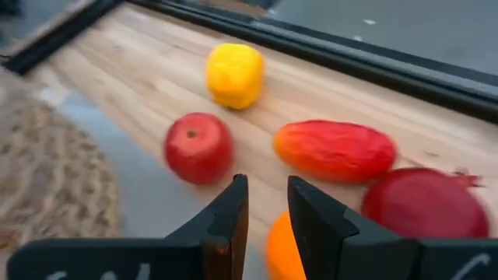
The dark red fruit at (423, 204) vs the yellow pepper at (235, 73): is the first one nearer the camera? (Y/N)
Y.

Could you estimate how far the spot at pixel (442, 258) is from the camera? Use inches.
1.4 inches.

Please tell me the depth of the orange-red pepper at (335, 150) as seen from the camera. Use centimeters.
23.3 centimeters.

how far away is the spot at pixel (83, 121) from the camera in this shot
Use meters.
0.412 meters.

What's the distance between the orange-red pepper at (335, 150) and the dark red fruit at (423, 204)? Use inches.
3.1 inches.

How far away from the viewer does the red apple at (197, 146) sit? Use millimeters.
254 millimeters.

